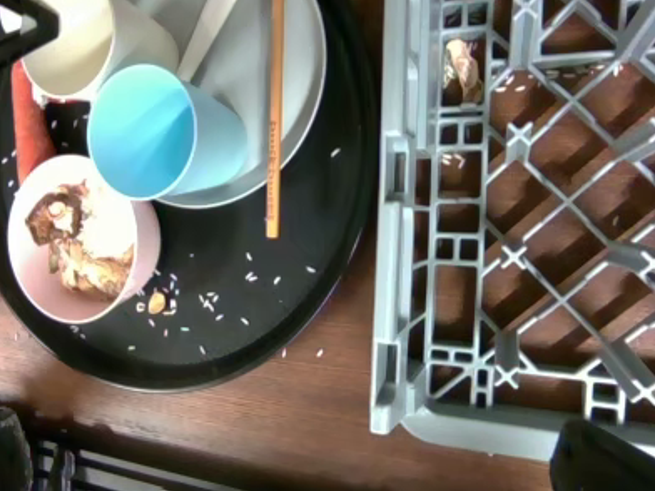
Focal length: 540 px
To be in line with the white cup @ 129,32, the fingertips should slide ten centimetres to the left.
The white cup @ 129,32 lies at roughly thirty-three centimetres from the camera.
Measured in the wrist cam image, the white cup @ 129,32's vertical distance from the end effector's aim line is five centimetres up.
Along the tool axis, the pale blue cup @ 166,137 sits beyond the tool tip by twenty-eight centimetres.
